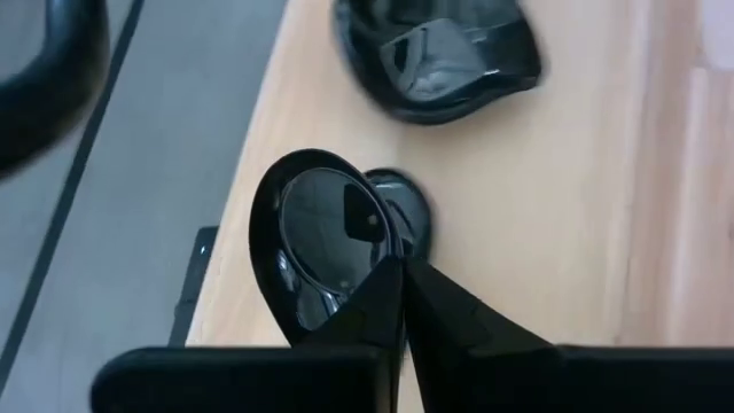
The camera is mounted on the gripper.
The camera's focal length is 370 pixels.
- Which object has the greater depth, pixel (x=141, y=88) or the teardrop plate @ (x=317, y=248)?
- Pixel (x=141, y=88)
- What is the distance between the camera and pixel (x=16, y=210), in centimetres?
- Approx. 162.5 cm
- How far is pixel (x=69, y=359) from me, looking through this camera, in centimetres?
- Approx. 139.7 cm
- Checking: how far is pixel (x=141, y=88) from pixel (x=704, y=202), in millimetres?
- Approx. 1889 mm
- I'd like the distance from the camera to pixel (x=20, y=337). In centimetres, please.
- Approx. 146.1 cm
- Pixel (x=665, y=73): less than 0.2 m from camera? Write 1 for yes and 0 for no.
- 0
